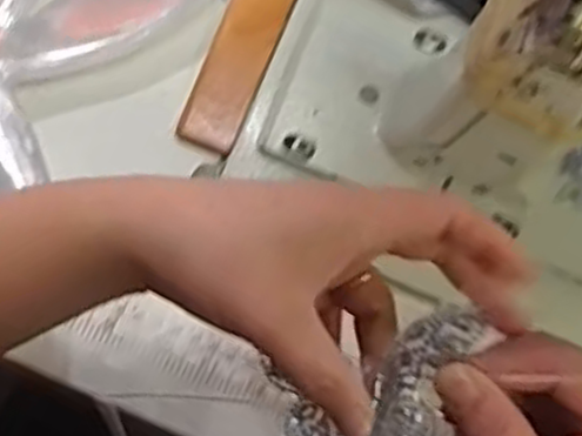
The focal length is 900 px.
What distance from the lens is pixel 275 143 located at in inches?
18.99

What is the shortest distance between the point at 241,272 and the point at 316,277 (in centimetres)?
2.7

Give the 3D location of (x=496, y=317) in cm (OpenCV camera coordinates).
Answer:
(7.8, 3.8, 35.6)

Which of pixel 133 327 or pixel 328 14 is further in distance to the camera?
pixel 328 14

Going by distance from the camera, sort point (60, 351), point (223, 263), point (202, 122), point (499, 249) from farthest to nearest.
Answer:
point (202, 122), point (60, 351), point (499, 249), point (223, 263)

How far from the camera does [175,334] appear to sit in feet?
1.48

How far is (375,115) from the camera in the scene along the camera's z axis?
488 millimetres

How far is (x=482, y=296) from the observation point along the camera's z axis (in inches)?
14.01

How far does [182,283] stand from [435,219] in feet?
0.31

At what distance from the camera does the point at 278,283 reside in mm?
310

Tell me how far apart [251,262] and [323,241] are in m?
0.03

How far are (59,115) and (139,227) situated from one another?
0.617ft

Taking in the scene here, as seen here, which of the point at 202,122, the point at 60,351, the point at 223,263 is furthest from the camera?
the point at 202,122

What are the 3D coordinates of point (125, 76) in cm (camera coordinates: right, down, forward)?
(-9.3, -7.9, 49.5)

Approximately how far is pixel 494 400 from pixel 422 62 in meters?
0.23

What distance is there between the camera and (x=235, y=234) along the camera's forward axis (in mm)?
311

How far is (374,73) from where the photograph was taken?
1.625ft

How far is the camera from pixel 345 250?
31.8cm

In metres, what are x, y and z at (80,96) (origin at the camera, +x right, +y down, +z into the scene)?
(-0.115, -0.066, 0.483)

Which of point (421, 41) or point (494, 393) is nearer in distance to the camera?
point (494, 393)

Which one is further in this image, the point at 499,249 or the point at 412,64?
the point at 412,64

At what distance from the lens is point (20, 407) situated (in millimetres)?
616

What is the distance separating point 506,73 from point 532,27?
0.080 feet
